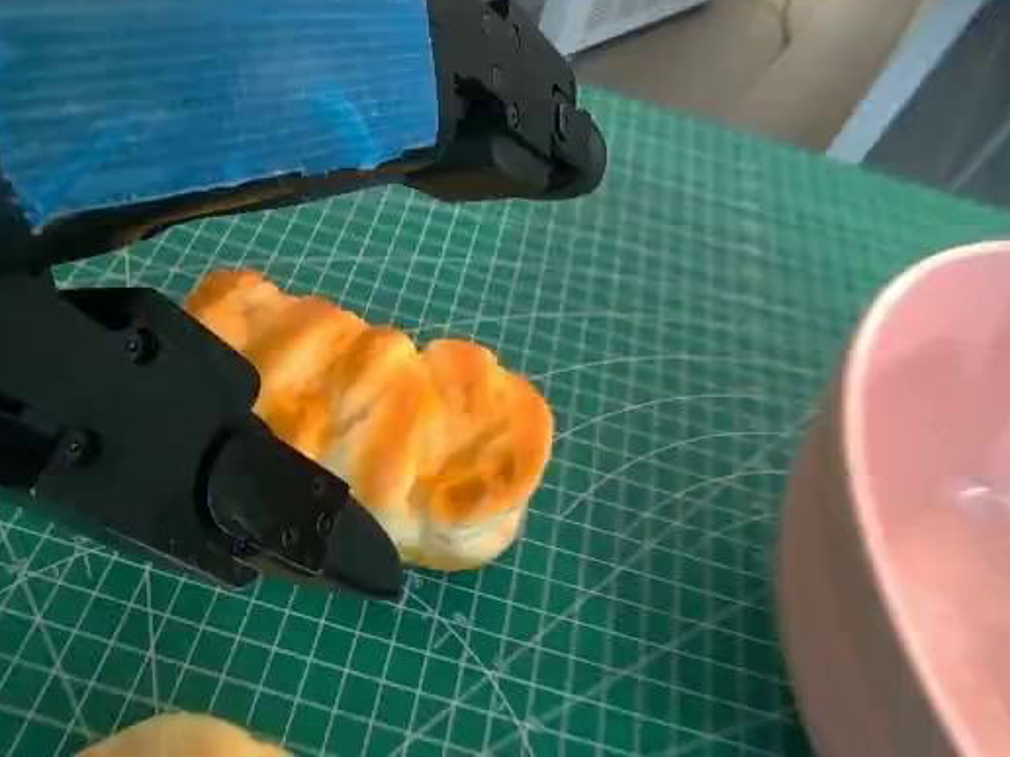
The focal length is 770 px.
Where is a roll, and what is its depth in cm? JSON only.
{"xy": [394, 415], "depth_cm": 19.7}
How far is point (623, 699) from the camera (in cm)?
20.0
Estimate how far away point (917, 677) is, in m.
0.13
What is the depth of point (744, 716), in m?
0.20
